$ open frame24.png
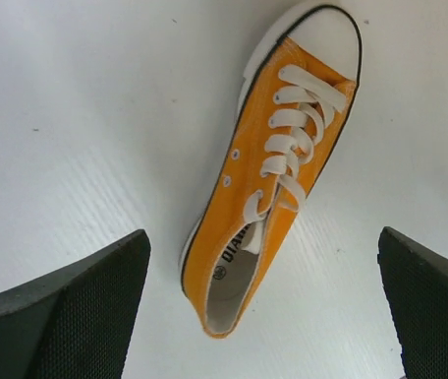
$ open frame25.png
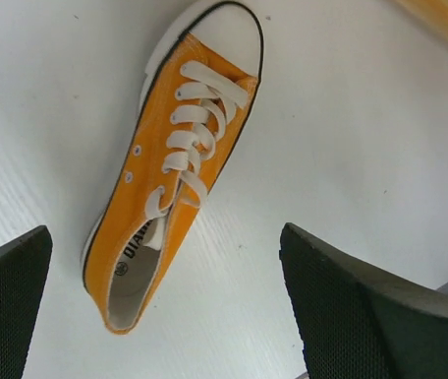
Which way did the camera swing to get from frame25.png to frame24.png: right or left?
Left.
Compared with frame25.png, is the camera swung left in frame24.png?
Yes.
